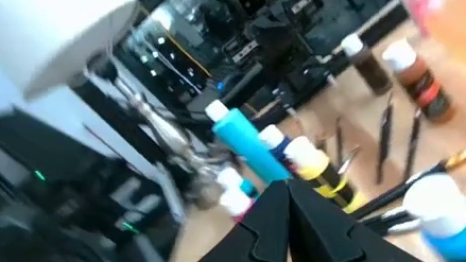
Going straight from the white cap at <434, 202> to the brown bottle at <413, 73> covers 21.8 cm.
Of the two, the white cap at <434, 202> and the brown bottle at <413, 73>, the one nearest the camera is the white cap.
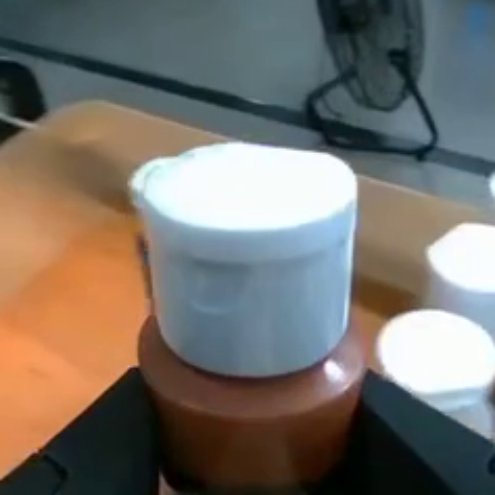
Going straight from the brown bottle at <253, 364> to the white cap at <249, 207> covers 2.0 cm.
